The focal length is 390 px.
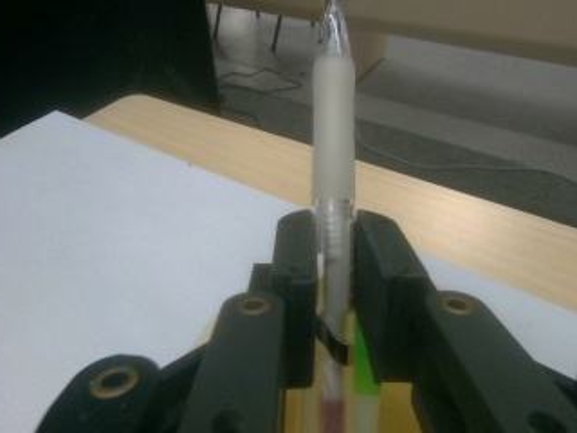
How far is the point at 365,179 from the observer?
349 millimetres

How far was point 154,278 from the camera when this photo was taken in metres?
0.26

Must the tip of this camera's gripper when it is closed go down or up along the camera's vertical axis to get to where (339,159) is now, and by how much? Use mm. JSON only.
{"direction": "up", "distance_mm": 22}

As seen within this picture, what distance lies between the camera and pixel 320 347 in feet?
0.28

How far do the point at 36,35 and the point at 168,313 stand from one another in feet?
3.16

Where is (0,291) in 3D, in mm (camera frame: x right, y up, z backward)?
(-187, -49, -257)

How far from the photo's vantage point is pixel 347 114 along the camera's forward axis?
9.2cm

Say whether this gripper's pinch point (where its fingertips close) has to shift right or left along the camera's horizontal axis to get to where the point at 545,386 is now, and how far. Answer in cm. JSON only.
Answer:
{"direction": "right", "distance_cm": 2.3}

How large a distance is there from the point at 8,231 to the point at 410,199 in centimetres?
31.5

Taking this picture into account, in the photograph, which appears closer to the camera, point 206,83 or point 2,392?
point 2,392

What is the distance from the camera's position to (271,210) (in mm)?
297

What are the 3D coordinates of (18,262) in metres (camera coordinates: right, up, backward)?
(-0.187, -0.032, -0.274)

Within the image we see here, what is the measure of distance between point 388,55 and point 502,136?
82.3cm

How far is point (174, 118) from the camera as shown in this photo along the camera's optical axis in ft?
1.46

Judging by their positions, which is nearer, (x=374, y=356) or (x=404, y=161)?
(x=374, y=356)

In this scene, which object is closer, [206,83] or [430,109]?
[206,83]

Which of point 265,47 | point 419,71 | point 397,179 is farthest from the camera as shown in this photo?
point 265,47

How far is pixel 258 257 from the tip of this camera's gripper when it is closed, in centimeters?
15.6

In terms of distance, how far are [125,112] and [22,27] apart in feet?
2.14

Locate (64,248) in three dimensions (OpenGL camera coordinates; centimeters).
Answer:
(-16.0, -2.3, -28.2)

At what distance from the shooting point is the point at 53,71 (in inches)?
37.96

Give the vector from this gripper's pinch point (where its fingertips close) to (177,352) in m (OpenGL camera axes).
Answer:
(-0.073, -0.067, -0.106)

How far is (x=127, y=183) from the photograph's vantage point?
331mm

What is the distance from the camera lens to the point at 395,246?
84 mm

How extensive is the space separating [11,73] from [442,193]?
0.97m

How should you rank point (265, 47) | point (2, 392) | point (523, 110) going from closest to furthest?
point (2, 392)
point (523, 110)
point (265, 47)

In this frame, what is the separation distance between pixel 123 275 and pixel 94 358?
0.06m
